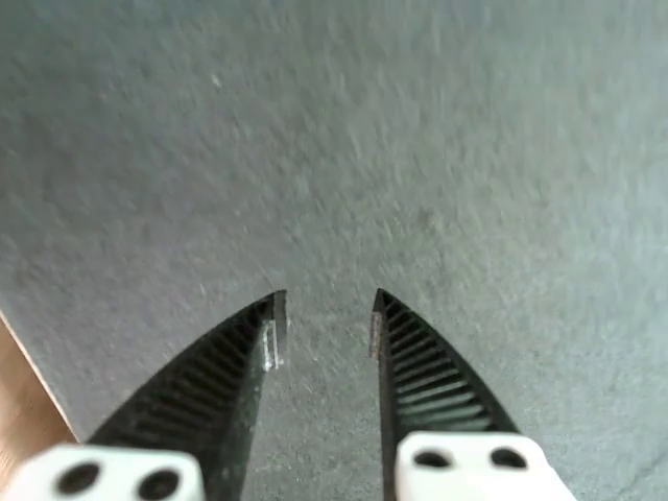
Looking at this photo, what's the depth of point (68,457) (inches)? Round it. Reply in plain English. Estimated at 3 inches.
Depth estimate for point (346,437), please. Give it in inches. Round it. Reply in plain English. Somewhere near 9 inches.
Judge whether point (116,398) lies more than 17 inches away from the camera. nope
closest to cam between point (420,401) and point (119,482)? Reply in plain English. That would be point (119,482).
